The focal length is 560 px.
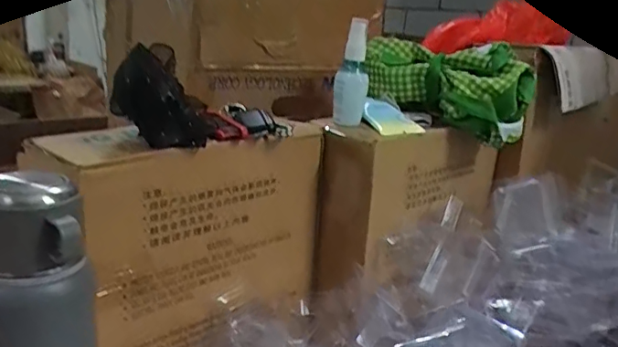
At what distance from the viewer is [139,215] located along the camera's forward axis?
19.23 inches

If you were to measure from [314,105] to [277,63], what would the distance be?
9.8 centimetres

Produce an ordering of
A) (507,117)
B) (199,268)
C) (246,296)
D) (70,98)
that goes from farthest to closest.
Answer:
(70,98) → (507,117) → (246,296) → (199,268)

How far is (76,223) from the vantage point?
35.8 centimetres

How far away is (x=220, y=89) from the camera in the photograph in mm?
791

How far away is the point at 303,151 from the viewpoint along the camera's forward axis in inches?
24.15

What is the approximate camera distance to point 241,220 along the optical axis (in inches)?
22.69

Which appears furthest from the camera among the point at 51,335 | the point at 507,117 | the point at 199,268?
the point at 507,117

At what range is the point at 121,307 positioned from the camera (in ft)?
1.63

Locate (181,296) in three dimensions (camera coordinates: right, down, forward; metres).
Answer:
(-0.124, 0.119, 0.542)

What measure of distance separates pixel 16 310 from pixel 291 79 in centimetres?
54.7

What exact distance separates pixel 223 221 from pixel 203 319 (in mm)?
105

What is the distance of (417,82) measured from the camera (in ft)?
2.36

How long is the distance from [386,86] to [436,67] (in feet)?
0.22

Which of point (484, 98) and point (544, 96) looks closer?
point (484, 98)

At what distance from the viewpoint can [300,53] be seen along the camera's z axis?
82.7cm

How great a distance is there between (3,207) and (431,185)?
1.594 ft

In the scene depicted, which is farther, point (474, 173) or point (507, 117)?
point (474, 173)

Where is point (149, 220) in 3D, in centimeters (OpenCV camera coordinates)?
(-14.2, 4.2, 49.9)

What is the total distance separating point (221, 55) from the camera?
0.78m

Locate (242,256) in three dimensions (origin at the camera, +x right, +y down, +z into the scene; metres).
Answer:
(-0.070, 0.087, 0.590)

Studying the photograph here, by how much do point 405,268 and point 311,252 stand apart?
0.12m
